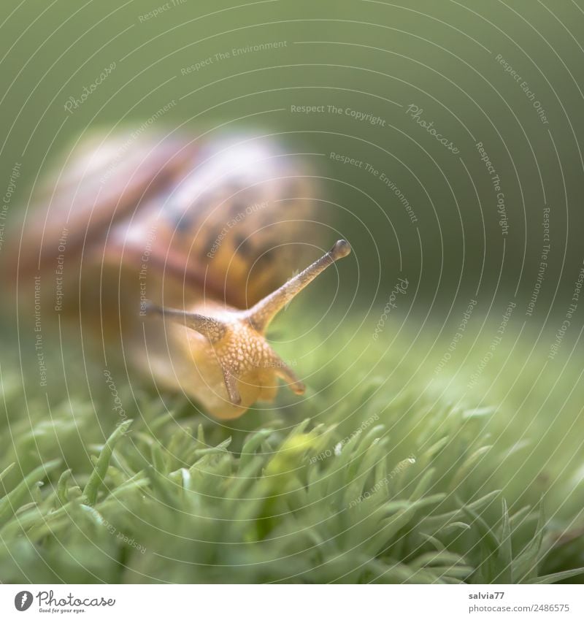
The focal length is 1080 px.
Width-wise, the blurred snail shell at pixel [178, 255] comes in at 1.6 cm.
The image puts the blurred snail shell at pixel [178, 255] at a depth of 6.3 cm.
